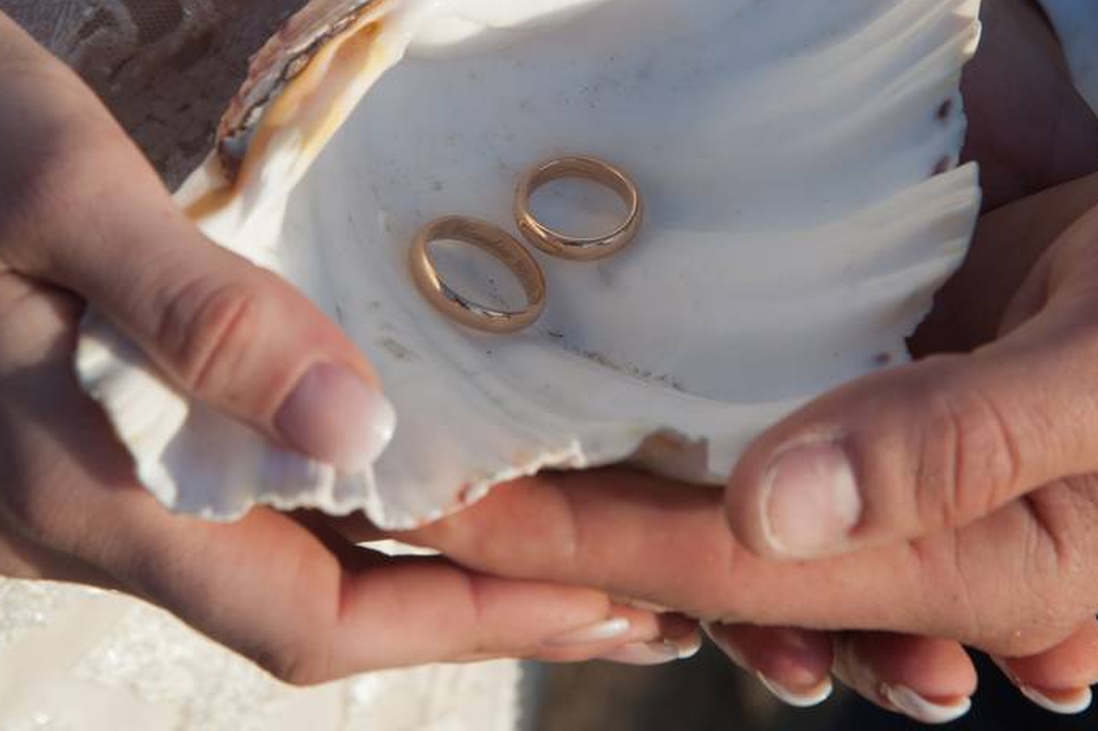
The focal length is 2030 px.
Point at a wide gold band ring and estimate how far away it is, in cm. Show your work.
Location: (491, 248)
Opposite edges: (415, 237), (541, 312)
Span in the image = √((541 − 415)² + (312 − 237)²) = 147 px
Physical span ≈ 2.0 cm
Distance from the camera = focal length × physical span ÷ span in the image = 2030 × 2.0 ÷ 147 = 27.6 cm
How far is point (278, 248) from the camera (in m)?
0.26
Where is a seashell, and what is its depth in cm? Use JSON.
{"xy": [637, 73], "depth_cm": 29.4}
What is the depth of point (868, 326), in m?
0.27
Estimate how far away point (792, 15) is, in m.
0.29
